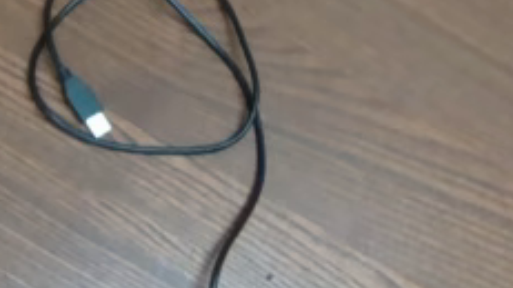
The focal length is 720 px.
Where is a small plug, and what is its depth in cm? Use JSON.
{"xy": [83, 103], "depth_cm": 45.5}
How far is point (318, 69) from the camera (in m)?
0.526
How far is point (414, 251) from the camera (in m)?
0.483
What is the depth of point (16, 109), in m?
0.447
